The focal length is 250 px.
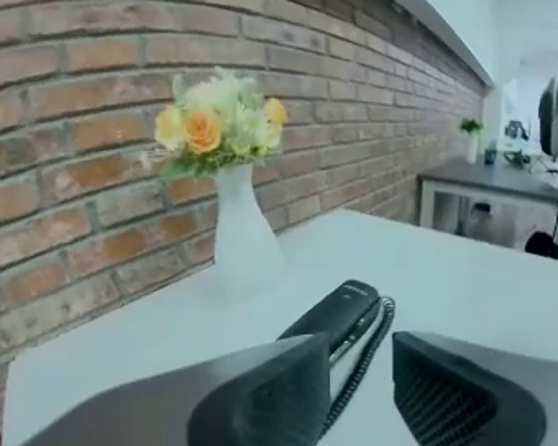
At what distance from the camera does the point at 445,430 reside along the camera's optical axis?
62 mm

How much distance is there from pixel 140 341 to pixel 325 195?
19.88 inches

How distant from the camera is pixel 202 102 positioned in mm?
243

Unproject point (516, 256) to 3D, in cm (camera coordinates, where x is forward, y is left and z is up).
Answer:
(31.9, -42.9, -7.0)

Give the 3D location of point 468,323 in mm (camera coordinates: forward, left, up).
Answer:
(237, -227, -133)

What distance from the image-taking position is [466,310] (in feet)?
0.841

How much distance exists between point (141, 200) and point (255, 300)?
236mm

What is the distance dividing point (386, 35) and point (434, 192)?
699 mm

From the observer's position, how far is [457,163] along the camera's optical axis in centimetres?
113.5

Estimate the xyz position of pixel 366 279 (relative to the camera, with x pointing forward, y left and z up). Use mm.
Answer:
(371, -135, -92)

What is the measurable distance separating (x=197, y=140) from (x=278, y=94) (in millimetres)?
326

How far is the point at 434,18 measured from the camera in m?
0.636

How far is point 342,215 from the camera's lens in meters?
0.633

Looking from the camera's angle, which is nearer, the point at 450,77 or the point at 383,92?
the point at 383,92

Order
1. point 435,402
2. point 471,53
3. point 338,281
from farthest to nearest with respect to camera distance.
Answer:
point 471,53 → point 338,281 → point 435,402

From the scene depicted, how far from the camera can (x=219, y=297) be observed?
1.295 feet

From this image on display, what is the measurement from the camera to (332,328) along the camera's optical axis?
0.760ft

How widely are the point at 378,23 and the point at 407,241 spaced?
699mm

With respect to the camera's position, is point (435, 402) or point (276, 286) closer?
point (435, 402)

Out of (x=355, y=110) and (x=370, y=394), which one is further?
(x=355, y=110)

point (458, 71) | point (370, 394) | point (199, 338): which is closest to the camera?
point (370, 394)

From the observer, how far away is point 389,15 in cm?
62.7

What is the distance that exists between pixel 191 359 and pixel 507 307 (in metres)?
0.419
